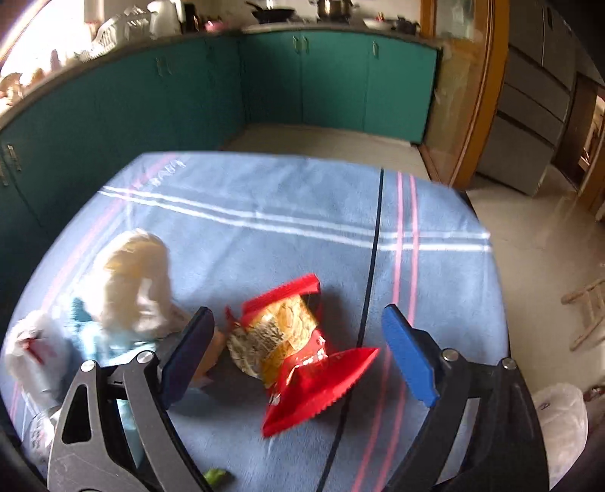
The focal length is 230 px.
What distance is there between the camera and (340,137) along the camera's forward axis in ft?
4.692

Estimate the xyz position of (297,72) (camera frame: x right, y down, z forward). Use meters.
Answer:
(-0.013, -1.094, 1.183)

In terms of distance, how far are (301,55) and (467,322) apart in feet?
5.120

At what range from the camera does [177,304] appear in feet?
0.513

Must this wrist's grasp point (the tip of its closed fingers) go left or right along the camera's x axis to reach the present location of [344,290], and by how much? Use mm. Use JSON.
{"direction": "right", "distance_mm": 31}

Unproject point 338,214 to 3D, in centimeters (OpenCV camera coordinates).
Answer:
(3.6, -2.9, 21.5)

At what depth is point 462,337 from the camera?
0.419 feet

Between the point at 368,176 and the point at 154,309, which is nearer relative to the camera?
the point at 154,309

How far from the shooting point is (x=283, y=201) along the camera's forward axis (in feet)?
0.752

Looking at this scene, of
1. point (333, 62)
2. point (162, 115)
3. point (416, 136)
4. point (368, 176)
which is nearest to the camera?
point (368, 176)

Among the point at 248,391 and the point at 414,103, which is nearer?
the point at 248,391

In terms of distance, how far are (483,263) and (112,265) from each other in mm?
246

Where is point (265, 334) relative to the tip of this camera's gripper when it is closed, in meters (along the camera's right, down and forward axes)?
(-0.020, 0.012, -0.008)

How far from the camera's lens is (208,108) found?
3.481ft

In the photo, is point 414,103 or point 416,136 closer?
point 414,103

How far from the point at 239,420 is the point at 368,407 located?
0.075m

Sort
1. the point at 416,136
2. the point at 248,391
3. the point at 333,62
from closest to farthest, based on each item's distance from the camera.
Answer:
the point at 248,391 < the point at 333,62 < the point at 416,136

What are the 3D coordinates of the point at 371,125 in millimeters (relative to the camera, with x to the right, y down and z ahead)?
(477, -800, 1362)

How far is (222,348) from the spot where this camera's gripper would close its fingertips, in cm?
5.8

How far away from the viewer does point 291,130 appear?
150.5 centimetres

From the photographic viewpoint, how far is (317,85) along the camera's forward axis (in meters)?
1.230

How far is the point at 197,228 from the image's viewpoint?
0.682 ft

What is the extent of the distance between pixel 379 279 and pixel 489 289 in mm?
94

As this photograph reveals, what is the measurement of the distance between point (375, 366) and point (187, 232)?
0.639 ft

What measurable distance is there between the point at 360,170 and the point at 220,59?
1.338 m

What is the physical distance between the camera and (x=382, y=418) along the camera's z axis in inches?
4.06

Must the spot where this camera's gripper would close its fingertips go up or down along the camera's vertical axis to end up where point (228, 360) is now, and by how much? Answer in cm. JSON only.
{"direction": "down", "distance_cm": 3.5}
